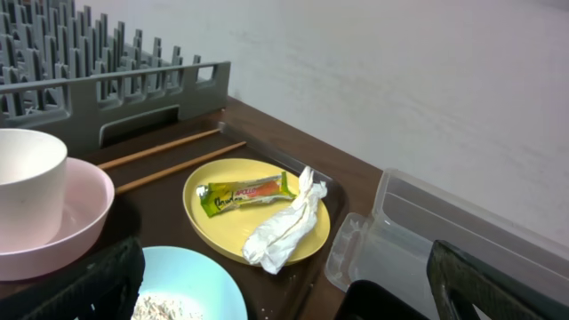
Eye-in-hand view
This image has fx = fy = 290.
Does steering the gripper right carry it away from the yellow plate @ (224, 230)? Answer: Yes.
Looking at the image, are the gripper's fingertips to the left or to the right of the small white cup @ (32, 150)? Answer: Right.
Can you tell if the blue bowl @ (182, 274) is to the left of your hand? Answer: Yes.
If someone slid the blue bowl @ (182, 274) over to the small white cup @ (32, 150), would it travel up or down in the frame? Answer: Up.
Down or up in the picture: which way must the small white cup @ (32, 150) go to end up at the yellow plate @ (224, 230)? Answer: Down.
